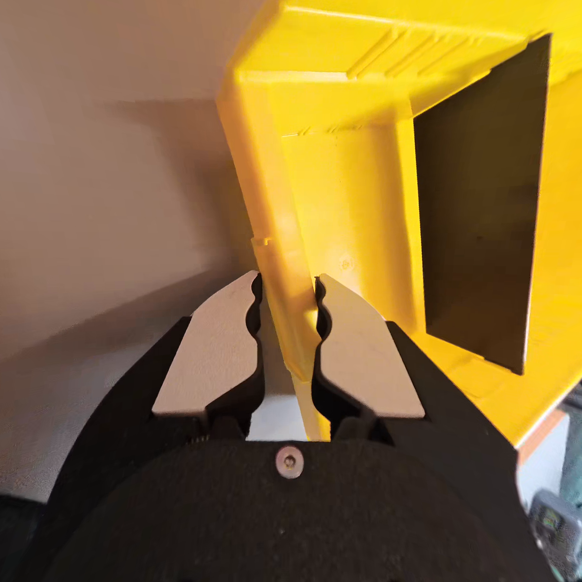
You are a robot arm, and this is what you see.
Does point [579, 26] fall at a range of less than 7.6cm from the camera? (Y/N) N.
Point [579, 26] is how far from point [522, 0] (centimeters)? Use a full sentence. As the crow flies, point [522, 0] to point [579, 26] is 7.0cm.
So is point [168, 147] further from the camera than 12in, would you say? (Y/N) N.
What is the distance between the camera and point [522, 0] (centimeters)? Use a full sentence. The range from the camera to point [522, 0] is 9.1cm.
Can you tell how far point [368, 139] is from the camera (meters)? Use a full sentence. The z-distance from the camera to point [368, 139] is 0.173m.
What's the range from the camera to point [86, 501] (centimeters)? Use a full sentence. Point [86, 501] appears at a camera distance of 4.6cm.
